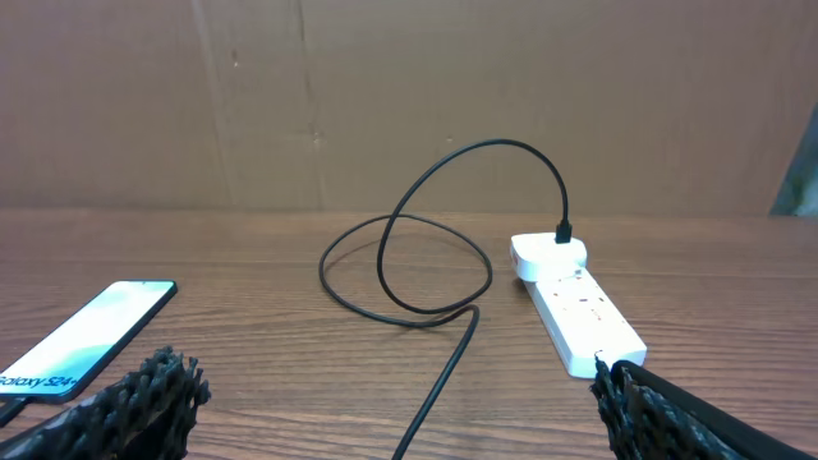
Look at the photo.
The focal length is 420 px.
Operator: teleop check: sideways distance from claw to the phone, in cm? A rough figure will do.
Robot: About 29 cm left, I think.
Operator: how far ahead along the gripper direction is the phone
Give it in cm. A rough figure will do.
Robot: 20 cm along the approach axis.
